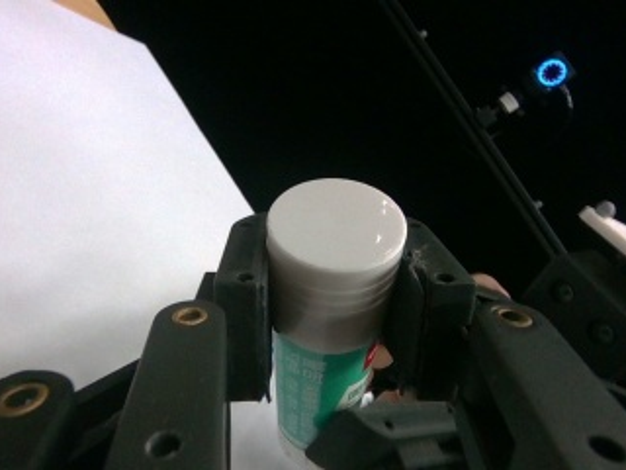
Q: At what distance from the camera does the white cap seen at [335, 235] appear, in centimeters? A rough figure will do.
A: Looks like 9 centimeters.
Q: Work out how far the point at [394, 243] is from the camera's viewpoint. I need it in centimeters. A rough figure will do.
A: The camera is 9 centimeters from the point at [394, 243].
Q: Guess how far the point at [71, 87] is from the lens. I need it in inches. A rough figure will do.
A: 13 inches, roughly.
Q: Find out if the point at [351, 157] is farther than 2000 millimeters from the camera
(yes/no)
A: no
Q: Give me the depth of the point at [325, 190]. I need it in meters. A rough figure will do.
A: 0.10 meters from the camera.
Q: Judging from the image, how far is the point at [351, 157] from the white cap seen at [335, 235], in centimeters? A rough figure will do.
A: Approximately 105 centimeters.
